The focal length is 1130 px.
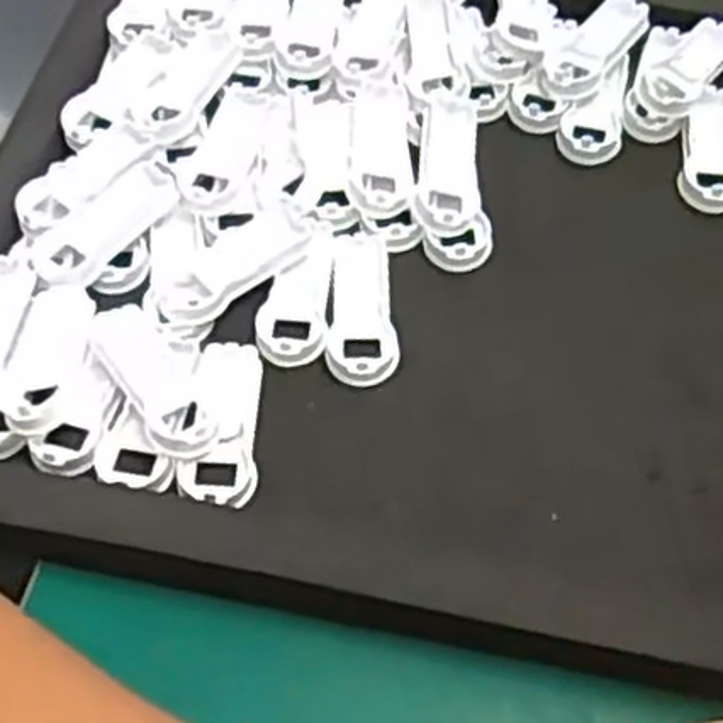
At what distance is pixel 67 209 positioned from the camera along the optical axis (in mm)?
385

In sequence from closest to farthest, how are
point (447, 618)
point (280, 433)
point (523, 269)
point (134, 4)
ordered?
point (447, 618), point (280, 433), point (523, 269), point (134, 4)

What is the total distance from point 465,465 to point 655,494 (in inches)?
2.31

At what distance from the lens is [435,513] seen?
330 millimetres

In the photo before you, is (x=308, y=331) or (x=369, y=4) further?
(x=369, y=4)

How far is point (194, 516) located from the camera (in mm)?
326

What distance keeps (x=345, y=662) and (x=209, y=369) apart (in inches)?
3.90

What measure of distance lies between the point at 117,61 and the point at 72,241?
0.085 meters

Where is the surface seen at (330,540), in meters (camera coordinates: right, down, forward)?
(-0.009, 0.050, 0.321)

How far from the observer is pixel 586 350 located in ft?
1.220

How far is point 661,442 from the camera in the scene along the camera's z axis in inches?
13.91

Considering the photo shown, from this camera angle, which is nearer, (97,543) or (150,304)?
(97,543)

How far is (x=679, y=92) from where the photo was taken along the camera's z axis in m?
0.418

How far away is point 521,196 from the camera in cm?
41.2

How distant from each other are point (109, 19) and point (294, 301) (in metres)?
0.149

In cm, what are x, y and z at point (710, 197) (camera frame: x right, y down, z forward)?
(12.5, -5.9, 40.2)

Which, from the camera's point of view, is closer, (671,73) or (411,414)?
(411,414)

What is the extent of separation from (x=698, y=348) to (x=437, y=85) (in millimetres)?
138

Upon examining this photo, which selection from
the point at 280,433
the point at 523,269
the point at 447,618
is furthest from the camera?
the point at 523,269

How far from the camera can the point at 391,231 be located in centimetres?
39.2

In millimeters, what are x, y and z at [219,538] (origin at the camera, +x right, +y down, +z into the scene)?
(-40, 50, 321)

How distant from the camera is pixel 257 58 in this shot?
0.428m

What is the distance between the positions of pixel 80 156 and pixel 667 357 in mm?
215
